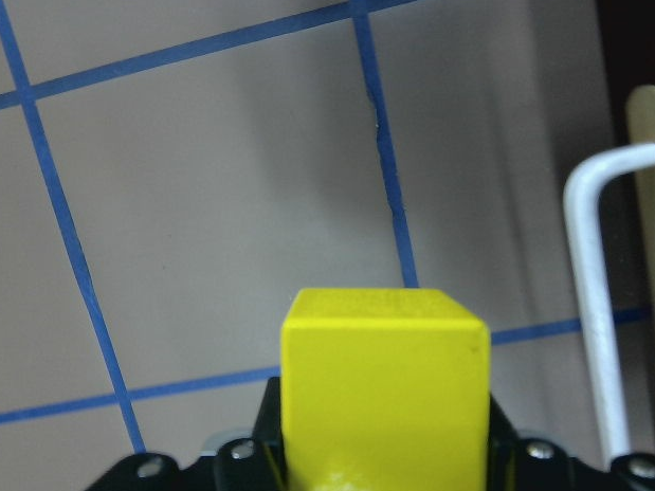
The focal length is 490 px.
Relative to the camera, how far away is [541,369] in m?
0.350

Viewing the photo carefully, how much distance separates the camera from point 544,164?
12.78 inches

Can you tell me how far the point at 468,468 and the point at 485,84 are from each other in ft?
0.870

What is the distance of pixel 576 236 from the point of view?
187 millimetres

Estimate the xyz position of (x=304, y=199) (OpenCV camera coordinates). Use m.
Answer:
(-0.016, -0.032, 0.341)

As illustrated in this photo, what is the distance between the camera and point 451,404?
0.113 m

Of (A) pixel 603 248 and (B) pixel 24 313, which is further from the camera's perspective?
(B) pixel 24 313

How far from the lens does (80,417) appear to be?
386 millimetres

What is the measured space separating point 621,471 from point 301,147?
0.271 m

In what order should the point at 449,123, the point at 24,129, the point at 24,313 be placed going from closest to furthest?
the point at 449,123 < the point at 24,129 < the point at 24,313

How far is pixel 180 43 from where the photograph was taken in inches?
12.88

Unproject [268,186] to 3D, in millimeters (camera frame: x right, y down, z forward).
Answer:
(-41, -41, 342)

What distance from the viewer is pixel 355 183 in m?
0.336

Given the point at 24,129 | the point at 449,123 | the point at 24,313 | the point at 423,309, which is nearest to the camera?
the point at 423,309

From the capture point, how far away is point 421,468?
114 millimetres

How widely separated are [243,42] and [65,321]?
0.804 feet

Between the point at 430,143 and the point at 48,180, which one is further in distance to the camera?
the point at 48,180

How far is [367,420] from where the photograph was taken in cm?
11.3

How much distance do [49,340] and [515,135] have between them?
37.2cm

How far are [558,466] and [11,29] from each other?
401 millimetres

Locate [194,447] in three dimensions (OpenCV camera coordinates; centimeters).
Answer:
(-10.4, 15.8, 38.4)

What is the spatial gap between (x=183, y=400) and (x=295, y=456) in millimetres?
290

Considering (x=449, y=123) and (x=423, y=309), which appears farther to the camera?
(x=449, y=123)
